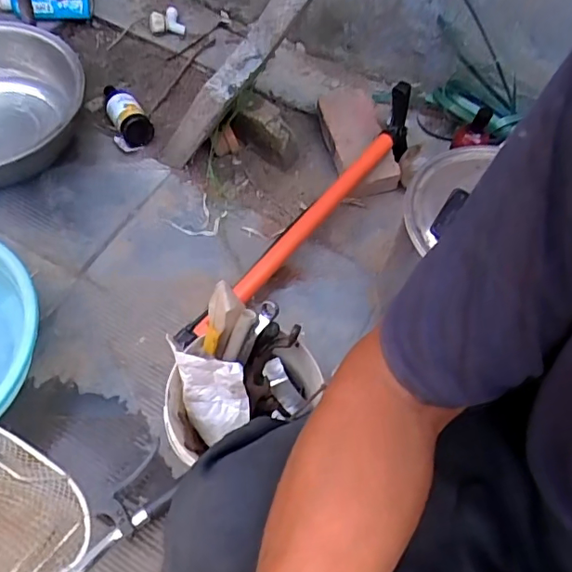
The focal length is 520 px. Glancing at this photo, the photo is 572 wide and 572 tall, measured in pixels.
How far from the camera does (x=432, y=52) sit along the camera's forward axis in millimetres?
1033

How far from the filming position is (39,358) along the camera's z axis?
2.882ft

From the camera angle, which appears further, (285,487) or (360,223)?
(360,223)

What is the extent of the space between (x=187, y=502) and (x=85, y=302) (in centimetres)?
67.3

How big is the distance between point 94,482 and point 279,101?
0.856m

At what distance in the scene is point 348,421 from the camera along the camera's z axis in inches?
11.89

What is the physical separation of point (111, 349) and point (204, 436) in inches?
11.07

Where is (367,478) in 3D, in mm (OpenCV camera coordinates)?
(46, 109, 293)

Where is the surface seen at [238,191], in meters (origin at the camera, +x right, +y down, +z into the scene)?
(-0.097, -0.192, 1.057)

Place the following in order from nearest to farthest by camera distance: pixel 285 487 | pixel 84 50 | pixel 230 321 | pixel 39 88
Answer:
pixel 285 487
pixel 230 321
pixel 39 88
pixel 84 50

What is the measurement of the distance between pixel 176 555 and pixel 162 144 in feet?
2.954

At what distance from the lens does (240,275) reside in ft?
3.261

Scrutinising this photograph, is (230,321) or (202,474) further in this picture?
(230,321)

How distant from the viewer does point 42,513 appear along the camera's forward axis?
0.408 metres

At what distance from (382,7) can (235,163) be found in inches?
16.40

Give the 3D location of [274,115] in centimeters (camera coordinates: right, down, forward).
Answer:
(-2.2, -32.8, 100.1)

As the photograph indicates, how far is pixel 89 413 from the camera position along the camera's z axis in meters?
0.841

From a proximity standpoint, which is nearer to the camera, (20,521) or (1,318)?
(20,521)

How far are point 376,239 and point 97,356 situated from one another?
1.808 ft

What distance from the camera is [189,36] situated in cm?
121.9

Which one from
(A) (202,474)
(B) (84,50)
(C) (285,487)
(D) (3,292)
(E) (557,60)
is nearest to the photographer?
(C) (285,487)

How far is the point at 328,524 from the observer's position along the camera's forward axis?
27.5cm

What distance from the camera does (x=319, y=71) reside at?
1179 mm
